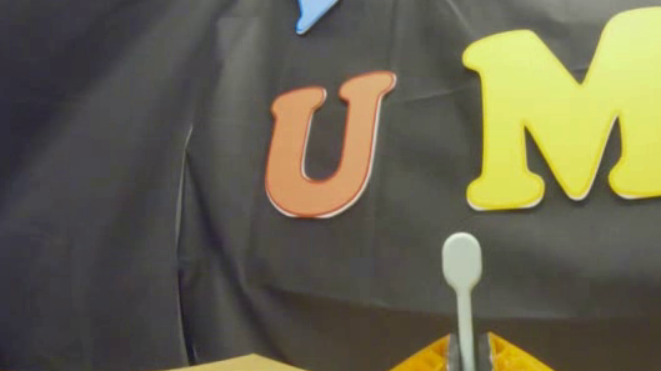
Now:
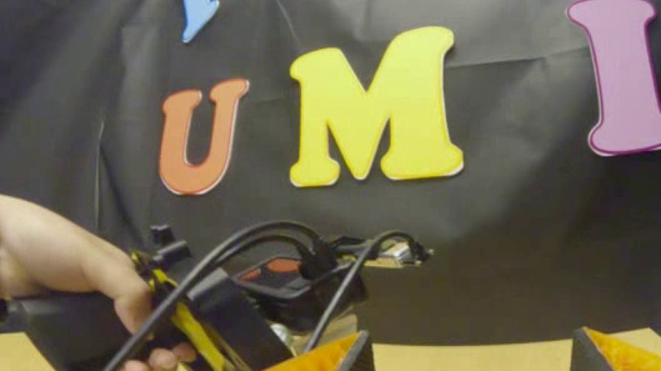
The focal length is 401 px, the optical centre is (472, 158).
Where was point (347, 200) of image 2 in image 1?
[555, 227]
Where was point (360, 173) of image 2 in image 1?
[577, 189]
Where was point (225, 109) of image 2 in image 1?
[362, 109]
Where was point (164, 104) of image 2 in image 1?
[273, 105]
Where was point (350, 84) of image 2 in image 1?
[555, 74]
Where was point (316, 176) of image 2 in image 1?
[509, 196]
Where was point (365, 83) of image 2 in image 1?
[577, 72]
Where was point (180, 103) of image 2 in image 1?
[296, 103]
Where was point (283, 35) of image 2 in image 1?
[441, 20]
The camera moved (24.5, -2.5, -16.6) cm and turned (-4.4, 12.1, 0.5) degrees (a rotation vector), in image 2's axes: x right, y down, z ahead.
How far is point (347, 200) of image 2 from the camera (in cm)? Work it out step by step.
Match in image 1: (555, 227)
Lens distortion: too large to triangulate
Depth by eye: about 73.7 cm
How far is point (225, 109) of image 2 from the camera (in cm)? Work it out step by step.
Match in image 1: (362, 109)
Lens distortion: too large to triangulate
Depth by eye: about 84.8 cm
